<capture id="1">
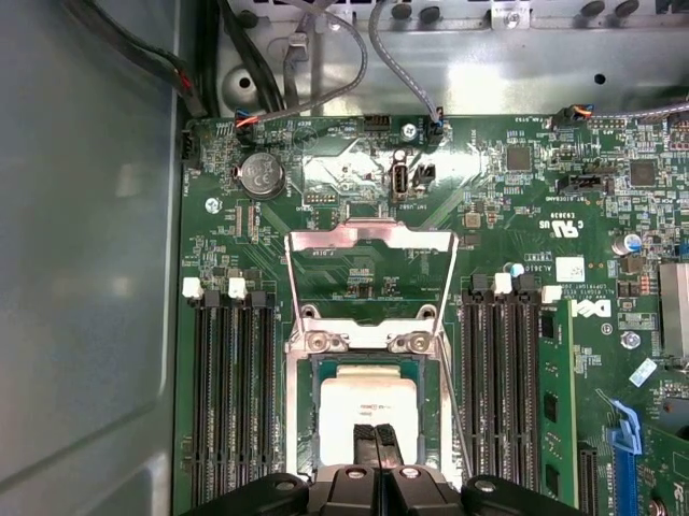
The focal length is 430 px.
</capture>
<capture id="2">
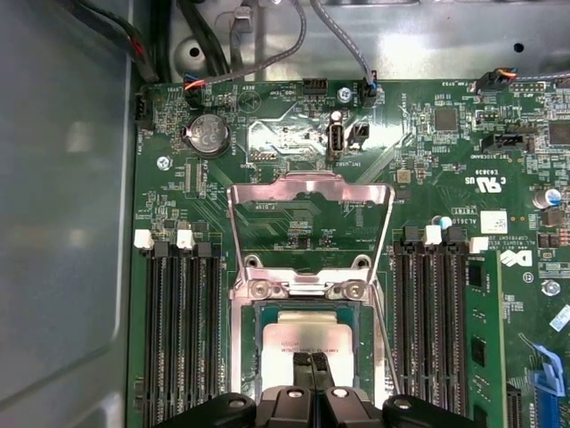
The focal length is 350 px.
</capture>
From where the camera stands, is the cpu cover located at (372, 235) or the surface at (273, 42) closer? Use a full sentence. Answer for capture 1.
Of the surface at (273, 42) and the cpu cover located at (372, 235), the one nearer the lens is the cpu cover located at (372, 235).

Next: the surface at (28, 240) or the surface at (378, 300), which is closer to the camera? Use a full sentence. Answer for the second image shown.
Of the surface at (28, 240) and the surface at (378, 300), the lower depth value goes to the surface at (28, 240).

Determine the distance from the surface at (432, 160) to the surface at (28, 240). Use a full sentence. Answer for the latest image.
A string stretched from the surface at (432, 160) to the surface at (28, 240) would measure 177 mm.

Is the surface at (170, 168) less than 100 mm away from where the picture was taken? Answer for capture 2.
No.

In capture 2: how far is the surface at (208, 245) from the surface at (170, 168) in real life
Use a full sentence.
The surface at (208, 245) lies at a distance from the surface at (170, 168) of about 51 mm.

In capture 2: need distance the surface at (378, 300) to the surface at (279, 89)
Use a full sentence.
The 3D distance between the surface at (378, 300) and the surface at (279, 89) comes to 119 mm.

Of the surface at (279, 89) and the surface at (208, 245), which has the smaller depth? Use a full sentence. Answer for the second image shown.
When the surface at (279, 89) and the surface at (208, 245) are compared by distance to the camera, the closer is the surface at (208, 245).

